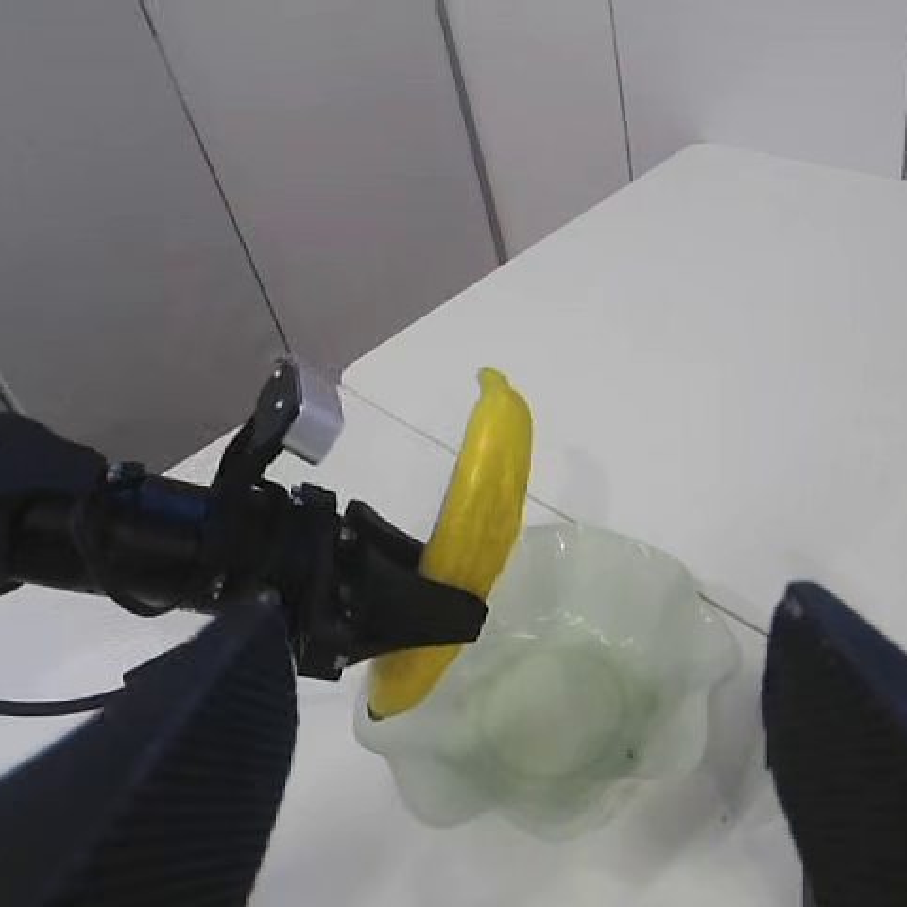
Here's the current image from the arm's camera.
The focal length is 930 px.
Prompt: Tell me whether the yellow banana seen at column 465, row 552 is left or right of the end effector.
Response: Going by the photo, left.

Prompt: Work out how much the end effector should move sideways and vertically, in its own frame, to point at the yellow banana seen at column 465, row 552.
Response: Shift 2.3 cm left and 17.2 cm down.

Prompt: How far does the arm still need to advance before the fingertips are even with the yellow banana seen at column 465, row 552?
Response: Approx. 28.3 cm.

